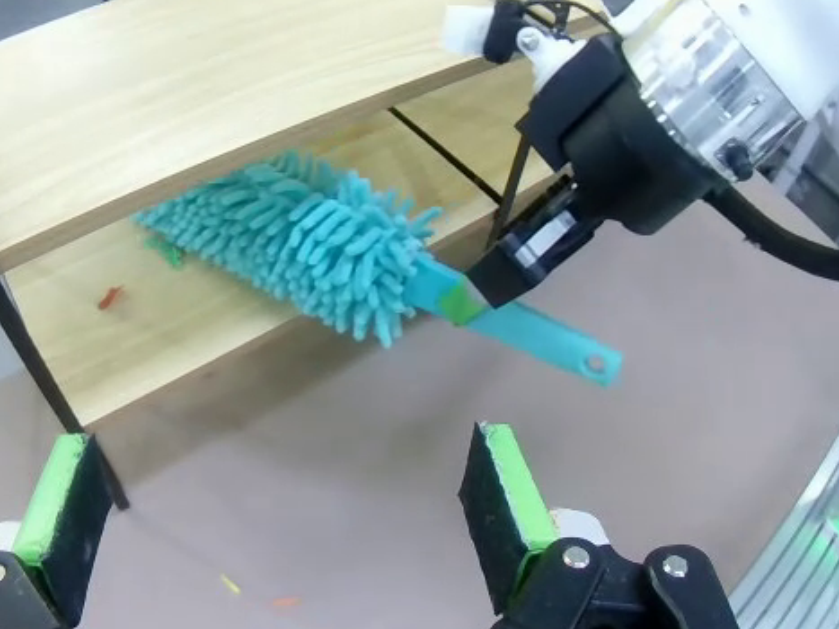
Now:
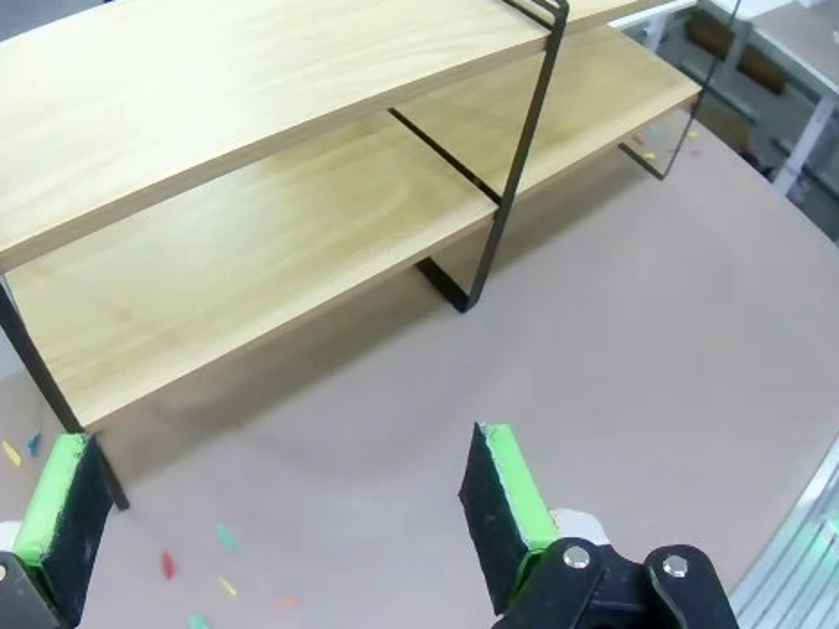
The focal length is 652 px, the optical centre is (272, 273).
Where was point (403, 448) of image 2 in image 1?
[403, 448]
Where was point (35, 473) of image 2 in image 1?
[34, 473]
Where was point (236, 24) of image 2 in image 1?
[236, 23]
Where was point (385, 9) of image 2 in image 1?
[385, 8]
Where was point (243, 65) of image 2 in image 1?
[243, 64]
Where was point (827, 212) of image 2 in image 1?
[827, 212]
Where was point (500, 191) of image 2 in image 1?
[501, 191]
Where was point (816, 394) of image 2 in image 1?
[816, 394]
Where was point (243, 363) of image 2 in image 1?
[243, 363]
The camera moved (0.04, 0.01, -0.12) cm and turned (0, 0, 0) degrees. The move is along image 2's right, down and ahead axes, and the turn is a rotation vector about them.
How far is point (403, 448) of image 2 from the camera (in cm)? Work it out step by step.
Same point in image 1: (403, 448)
Lens distortion: small
With the camera's turn undone = (403, 448) rotated by (0, 0, 0) degrees = (403, 448)
Parallax in x = 403 - 403 = 0 px, too small to triangulate
Depth by eye ~ 58.7 cm
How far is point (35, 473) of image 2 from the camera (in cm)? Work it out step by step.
Same point in image 1: (34, 473)
Lens distortion: too large to triangulate
Depth by eye ~ 57.3 cm
